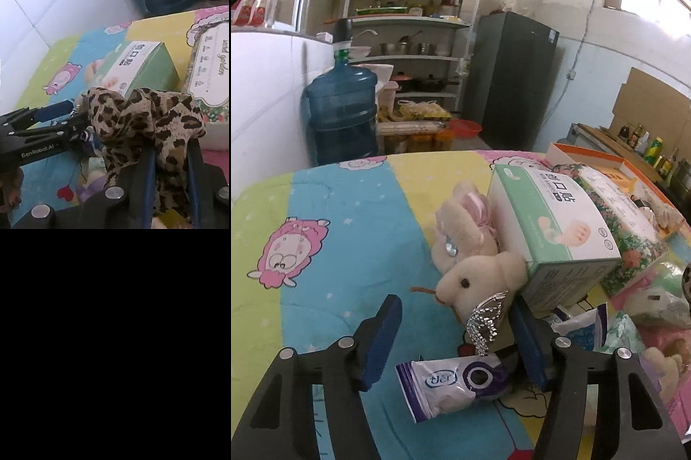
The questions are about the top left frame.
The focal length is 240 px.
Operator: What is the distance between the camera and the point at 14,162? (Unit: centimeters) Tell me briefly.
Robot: Close to 22.2 cm.
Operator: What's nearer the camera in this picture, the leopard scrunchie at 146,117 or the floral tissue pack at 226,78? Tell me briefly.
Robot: The leopard scrunchie is nearer.
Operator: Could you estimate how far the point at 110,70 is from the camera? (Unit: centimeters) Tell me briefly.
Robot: The depth is 27.0 cm.
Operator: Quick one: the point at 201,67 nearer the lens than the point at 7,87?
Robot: Yes.
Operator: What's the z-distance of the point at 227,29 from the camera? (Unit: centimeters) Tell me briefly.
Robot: Close to 22.8 cm.
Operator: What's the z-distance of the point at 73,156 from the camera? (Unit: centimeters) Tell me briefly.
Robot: It's about 32.0 cm away.
